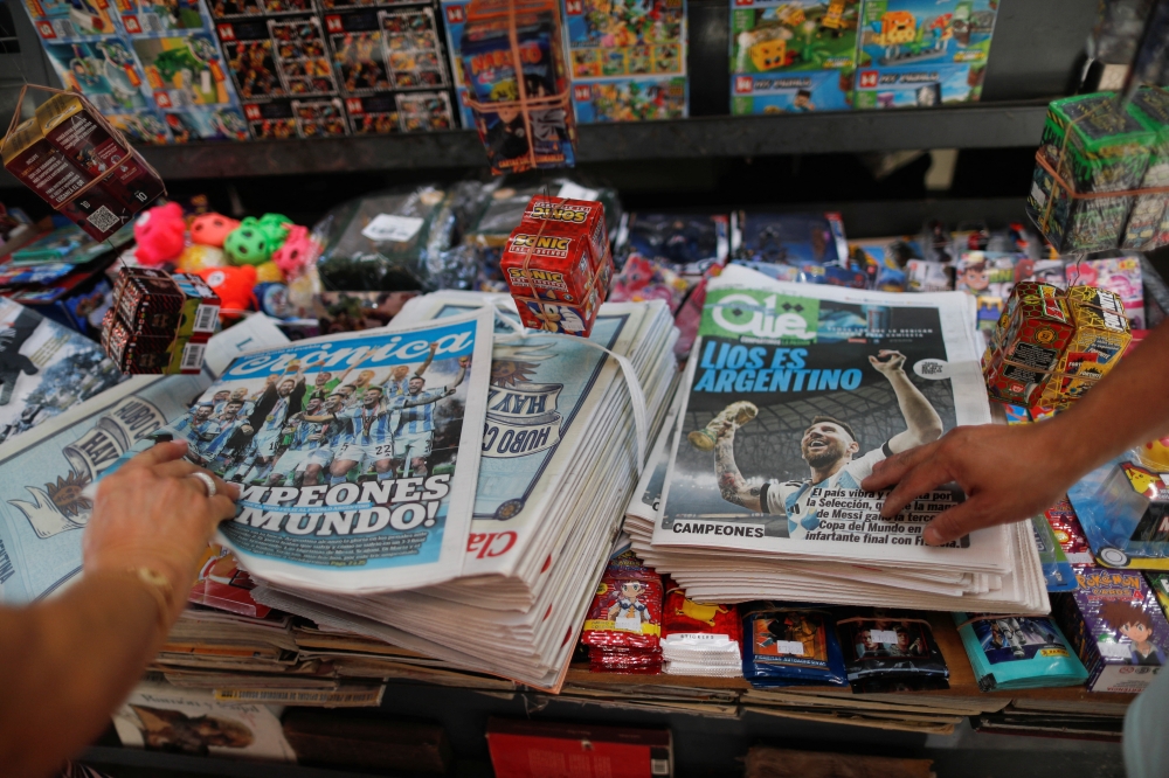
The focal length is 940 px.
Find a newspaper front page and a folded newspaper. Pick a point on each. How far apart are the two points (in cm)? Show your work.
Newspaper front page: pixel (818, 419), depth ≈ 86.1 cm
Folded newspaper: pixel (526, 495), depth ≈ 74.1 cm
Difference in the image plane ≈ 26.6 cm
Depth difference = 86.1 - 74.1 = 12.0 cm
Total distance = sqrt(difference in the image plane^2 + depth difference^2) = sqrt(26.6^2 + 12.0^2) = 29.2 cm
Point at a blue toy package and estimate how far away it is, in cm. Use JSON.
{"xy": [1018, 652], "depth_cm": 76.2}
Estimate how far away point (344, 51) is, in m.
1.113
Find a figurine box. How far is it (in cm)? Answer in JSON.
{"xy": [918, 85], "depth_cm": 103.7}
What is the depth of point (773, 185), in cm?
126.7
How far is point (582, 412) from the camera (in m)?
0.814
